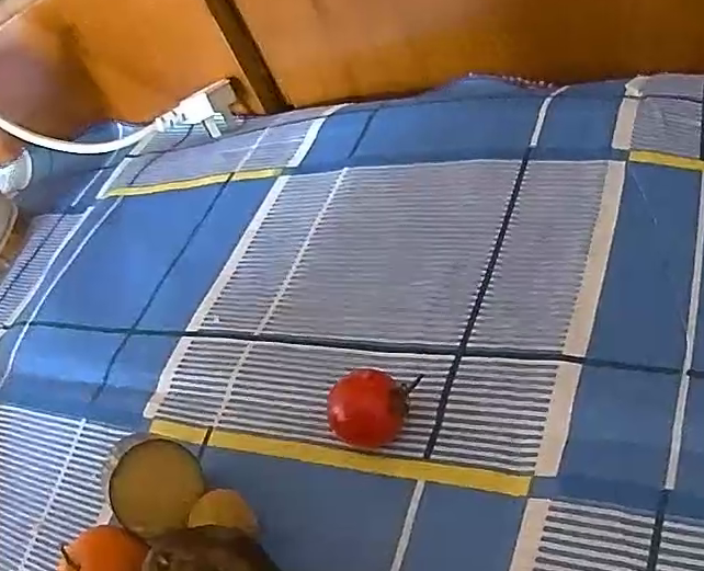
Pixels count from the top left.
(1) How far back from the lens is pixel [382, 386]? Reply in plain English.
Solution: Somewhere near 21.8 centimetres.
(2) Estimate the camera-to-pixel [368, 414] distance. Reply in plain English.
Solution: Maybe 21.5 centimetres.
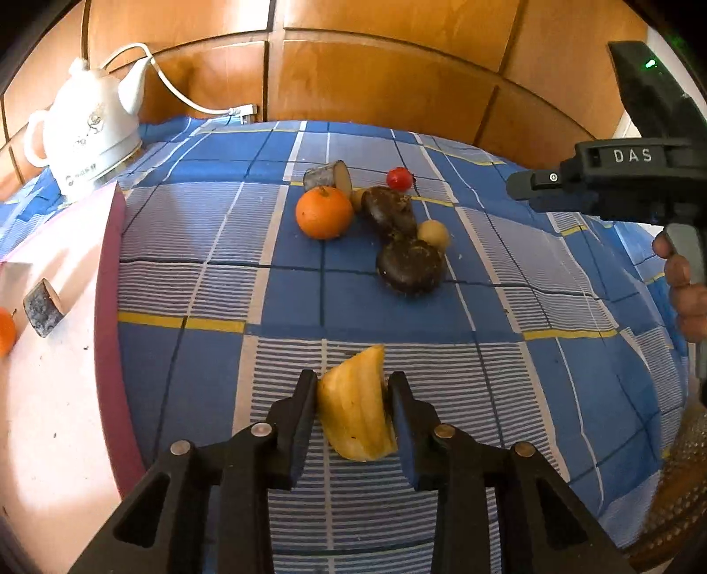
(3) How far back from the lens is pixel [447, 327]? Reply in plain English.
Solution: Somewhere near 16.0 centimetres.
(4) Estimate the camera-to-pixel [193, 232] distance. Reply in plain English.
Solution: Maybe 17.3 centimetres.
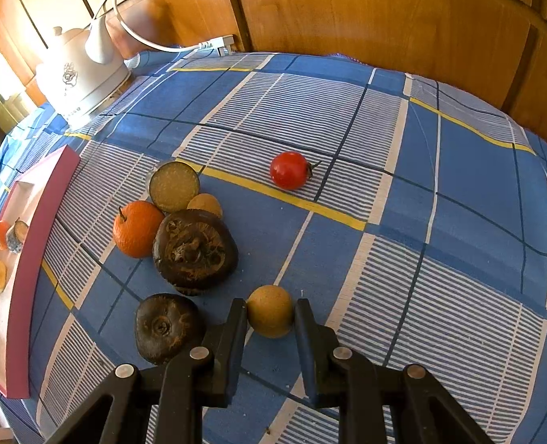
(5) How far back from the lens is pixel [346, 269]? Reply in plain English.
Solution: Somewhere near 13.7 centimetres.
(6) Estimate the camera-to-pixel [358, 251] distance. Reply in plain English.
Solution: Maybe 14.1 centimetres.
